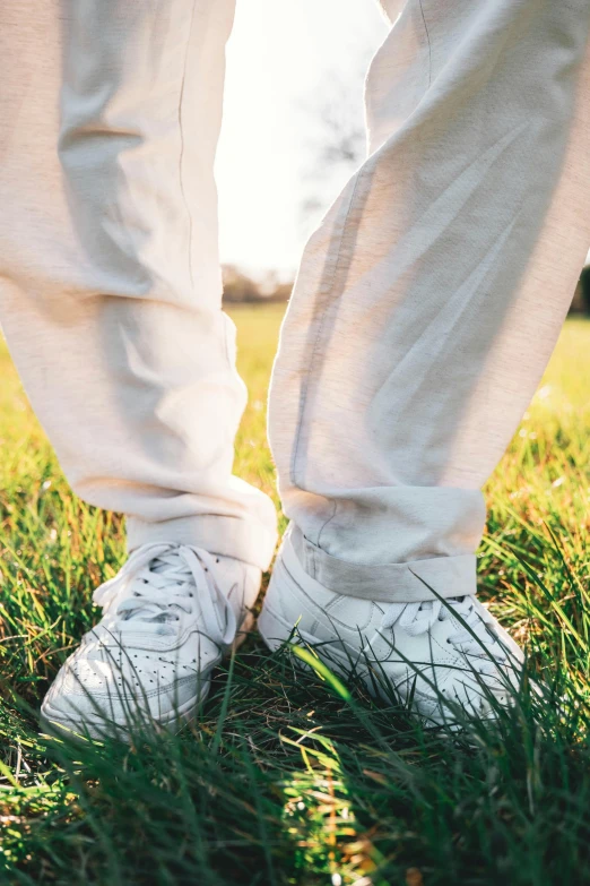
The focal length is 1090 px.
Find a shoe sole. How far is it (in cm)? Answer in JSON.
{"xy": [123, 733], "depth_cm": 96.9}
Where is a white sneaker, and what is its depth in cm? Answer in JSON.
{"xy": [398, 643], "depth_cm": 100.4}
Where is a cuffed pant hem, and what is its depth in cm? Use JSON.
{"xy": [387, 575], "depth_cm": 99.9}
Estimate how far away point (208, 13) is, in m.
1.075
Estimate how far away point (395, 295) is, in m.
0.987
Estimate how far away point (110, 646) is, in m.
1.031
